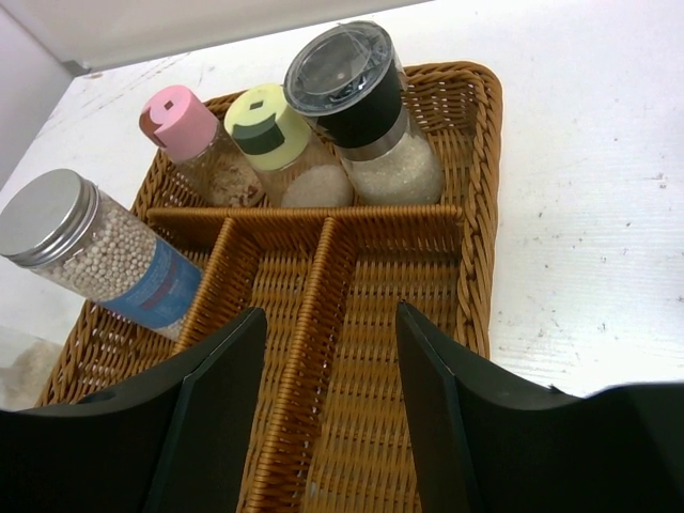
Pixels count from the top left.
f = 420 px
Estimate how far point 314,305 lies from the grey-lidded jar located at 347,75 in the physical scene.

It comes to 131 millimetres.

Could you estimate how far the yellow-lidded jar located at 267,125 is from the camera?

The depth is 255 millimetres.

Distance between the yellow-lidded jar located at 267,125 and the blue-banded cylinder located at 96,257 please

Looks like 124 millimetres.

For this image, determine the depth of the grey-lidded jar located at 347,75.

About 212 millimetres.

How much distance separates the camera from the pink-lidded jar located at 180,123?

Somewhere near 297 millimetres.

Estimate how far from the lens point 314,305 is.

257 millimetres, roughly.

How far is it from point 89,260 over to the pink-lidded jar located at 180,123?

Close to 121 millimetres.

